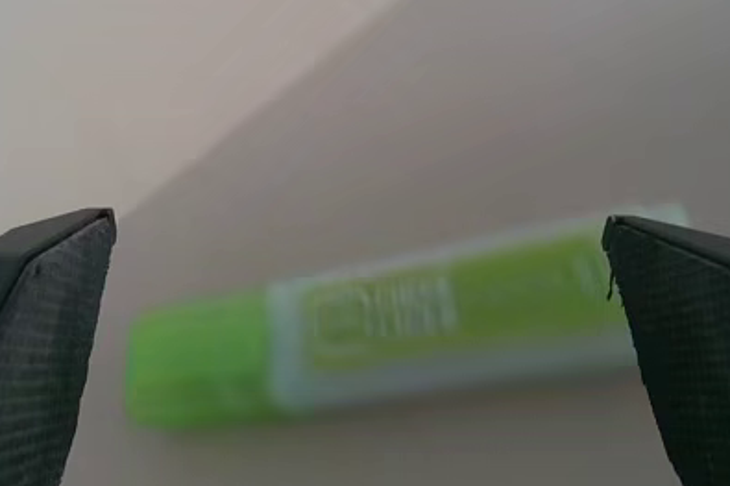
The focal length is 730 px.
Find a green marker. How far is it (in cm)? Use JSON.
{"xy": [509, 307], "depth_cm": 11.8}
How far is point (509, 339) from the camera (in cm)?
11.6
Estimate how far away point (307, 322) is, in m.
0.14
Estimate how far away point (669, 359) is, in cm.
8.4
